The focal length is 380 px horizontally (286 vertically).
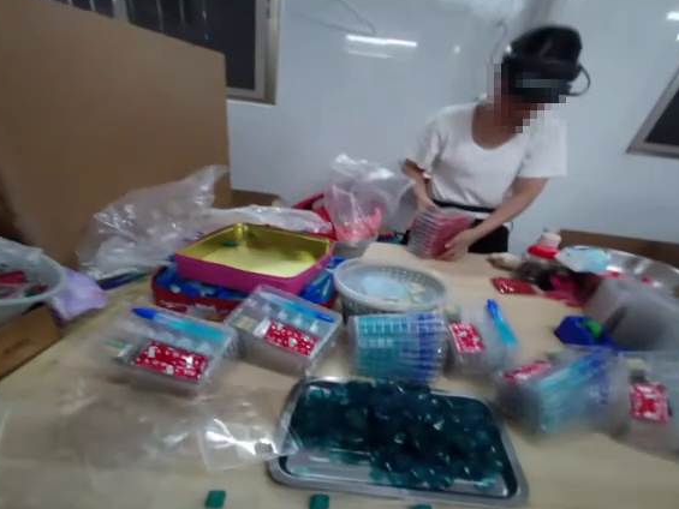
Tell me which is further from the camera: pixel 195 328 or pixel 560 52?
pixel 560 52

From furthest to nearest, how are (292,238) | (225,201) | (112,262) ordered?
(225,201) > (292,238) > (112,262)

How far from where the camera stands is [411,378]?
557 millimetres

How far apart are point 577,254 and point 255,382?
3.043ft

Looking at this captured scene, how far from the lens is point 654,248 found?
224.8cm

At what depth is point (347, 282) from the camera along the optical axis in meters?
0.766

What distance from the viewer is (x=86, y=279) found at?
66.9 centimetres

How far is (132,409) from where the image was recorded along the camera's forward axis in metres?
0.473

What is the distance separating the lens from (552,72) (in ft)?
2.973

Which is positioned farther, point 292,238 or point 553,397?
point 292,238

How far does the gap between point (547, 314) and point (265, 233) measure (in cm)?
72.8

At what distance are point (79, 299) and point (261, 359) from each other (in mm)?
333

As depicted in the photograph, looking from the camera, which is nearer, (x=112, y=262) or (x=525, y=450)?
(x=525, y=450)

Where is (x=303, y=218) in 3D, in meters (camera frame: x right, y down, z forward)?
(-0.077, -0.101, 0.850)

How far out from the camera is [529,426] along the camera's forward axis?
0.487 m

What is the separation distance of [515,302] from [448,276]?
20.4 cm

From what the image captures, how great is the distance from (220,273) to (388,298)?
315mm

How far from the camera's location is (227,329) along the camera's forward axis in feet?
1.692

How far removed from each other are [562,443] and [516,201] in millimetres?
894

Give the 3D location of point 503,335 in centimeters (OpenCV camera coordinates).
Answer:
(25.9, 16.8, 56.4)

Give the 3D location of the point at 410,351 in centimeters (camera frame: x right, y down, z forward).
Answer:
(11.0, 19.8, 55.3)

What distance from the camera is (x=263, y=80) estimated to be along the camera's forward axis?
6.200ft

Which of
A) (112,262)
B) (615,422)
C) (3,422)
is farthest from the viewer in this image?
(112,262)
